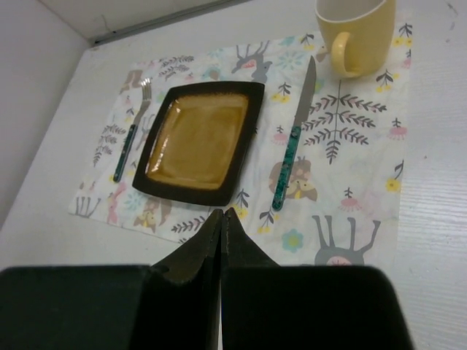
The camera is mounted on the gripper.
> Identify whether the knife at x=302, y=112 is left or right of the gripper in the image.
Right.
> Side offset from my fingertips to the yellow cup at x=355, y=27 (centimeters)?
Right by 13.0 cm.
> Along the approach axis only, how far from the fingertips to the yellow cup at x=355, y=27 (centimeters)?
Approximately 22.3 cm.
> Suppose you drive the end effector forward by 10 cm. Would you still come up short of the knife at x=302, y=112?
Yep.
